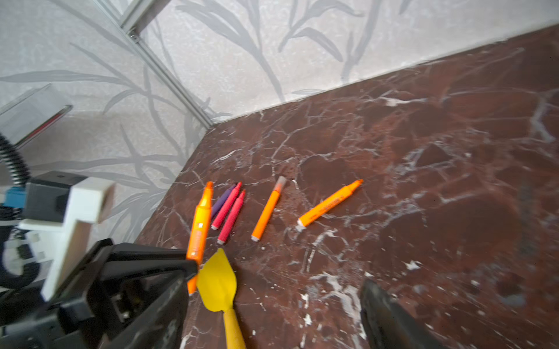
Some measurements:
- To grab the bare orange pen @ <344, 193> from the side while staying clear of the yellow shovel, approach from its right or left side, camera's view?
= right
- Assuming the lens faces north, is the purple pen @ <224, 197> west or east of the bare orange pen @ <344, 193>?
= west
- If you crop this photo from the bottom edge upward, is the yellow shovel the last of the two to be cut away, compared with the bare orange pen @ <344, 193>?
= no
